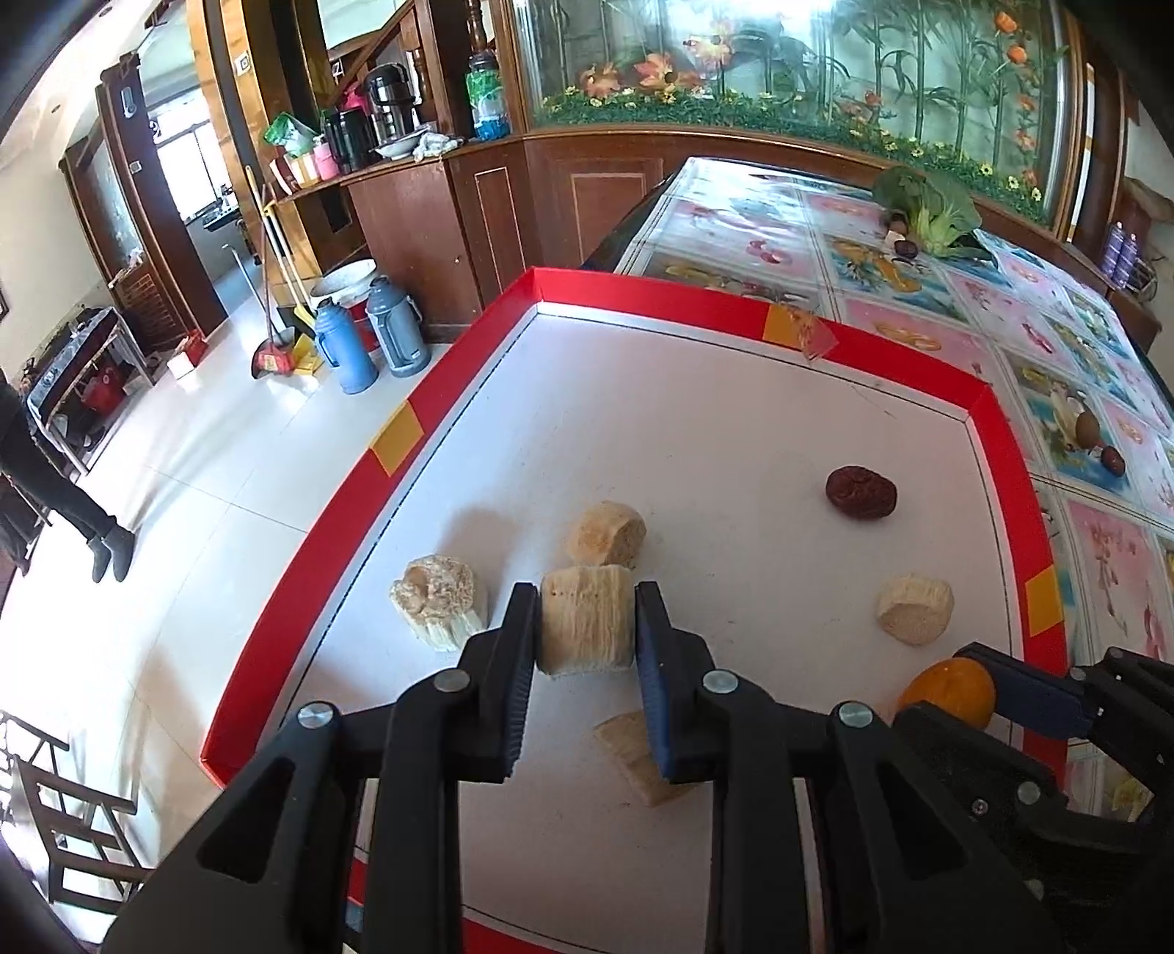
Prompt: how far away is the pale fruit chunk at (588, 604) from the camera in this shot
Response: It's 101 millimeters away.

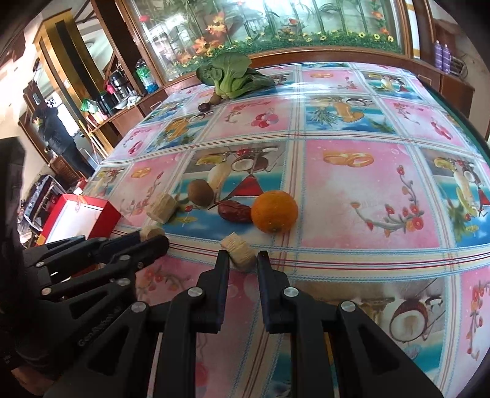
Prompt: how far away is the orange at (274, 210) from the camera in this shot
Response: It's 115 millimeters away.

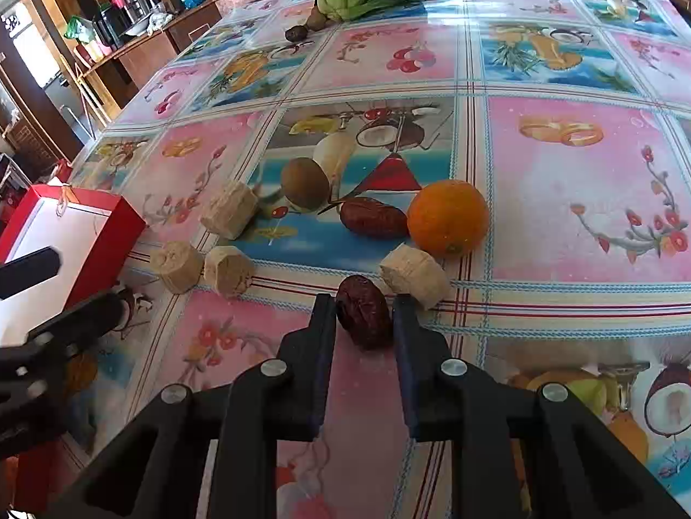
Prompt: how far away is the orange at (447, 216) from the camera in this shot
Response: It's 115 millimeters away.

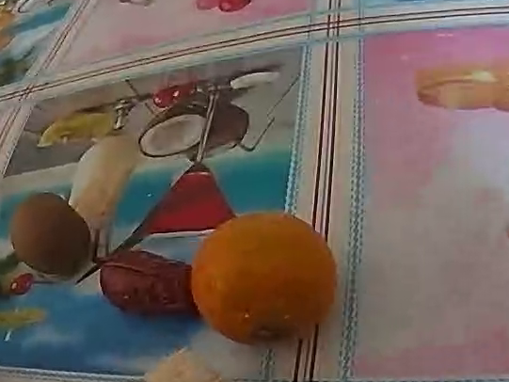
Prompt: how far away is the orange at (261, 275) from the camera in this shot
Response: It's 117 millimeters away.

